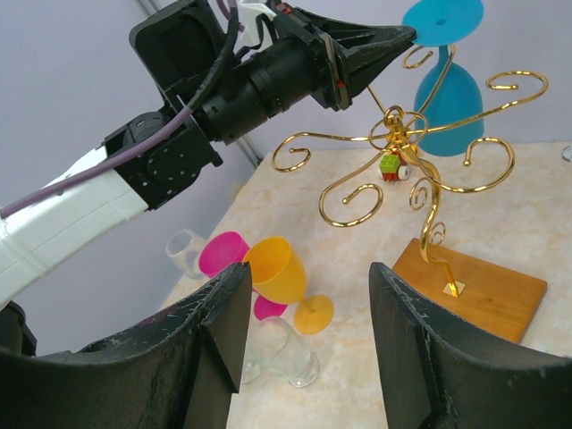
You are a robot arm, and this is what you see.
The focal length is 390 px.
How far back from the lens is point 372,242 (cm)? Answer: 71
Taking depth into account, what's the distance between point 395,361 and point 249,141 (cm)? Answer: 103
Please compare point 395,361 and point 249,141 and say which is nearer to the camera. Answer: point 395,361
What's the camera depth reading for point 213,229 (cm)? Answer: 105
